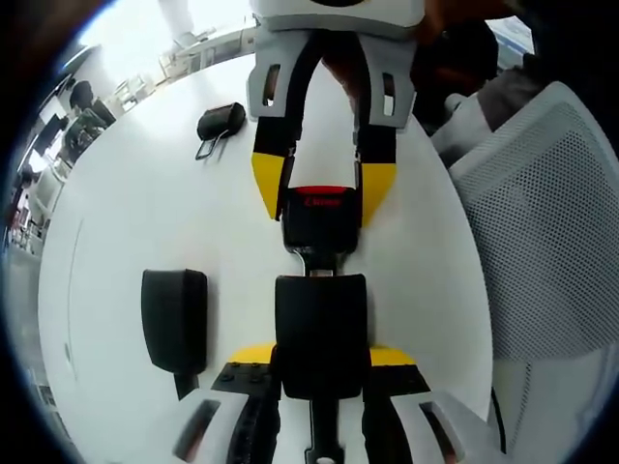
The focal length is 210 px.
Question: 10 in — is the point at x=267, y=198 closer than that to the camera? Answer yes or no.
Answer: yes

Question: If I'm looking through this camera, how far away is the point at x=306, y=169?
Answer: ~6.4 in

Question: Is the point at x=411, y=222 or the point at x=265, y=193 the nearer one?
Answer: the point at x=265, y=193

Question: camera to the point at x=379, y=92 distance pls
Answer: ~3.4 in

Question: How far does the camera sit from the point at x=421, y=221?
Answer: ~5.8 in

